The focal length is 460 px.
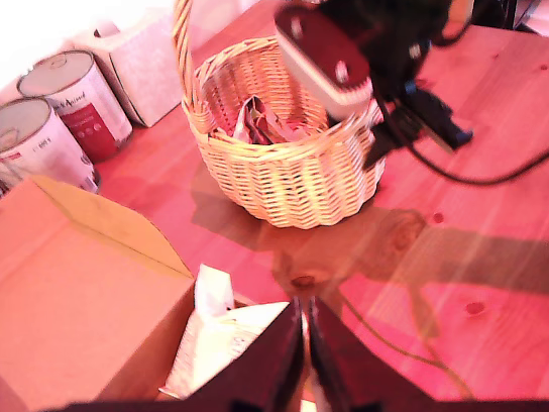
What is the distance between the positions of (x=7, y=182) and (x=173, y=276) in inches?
10.33

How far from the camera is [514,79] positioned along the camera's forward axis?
0.566 m

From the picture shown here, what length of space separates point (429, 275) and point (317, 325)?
33.2 centimetres

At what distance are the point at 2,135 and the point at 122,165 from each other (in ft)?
0.488

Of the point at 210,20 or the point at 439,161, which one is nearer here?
the point at 439,161

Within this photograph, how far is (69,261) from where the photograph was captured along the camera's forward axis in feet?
1.498

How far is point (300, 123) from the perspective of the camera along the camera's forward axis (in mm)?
559

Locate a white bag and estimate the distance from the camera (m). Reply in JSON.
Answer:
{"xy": [224, 339], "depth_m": 0.324}

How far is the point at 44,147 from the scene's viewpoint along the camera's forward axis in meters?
0.520

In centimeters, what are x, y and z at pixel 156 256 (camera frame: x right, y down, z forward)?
(-10.5, 4.6, 41.1)

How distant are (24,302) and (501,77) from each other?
594 mm

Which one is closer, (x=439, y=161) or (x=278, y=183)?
(x=278, y=183)

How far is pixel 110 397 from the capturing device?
351 mm

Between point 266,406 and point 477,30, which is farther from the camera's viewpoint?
point 477,30

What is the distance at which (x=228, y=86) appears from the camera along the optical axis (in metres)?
0.514

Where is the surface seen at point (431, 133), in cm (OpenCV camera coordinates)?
(11.2, -5.2, 32.4)

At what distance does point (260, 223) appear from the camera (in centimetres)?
50.2

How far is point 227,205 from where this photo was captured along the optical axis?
0.531 meters
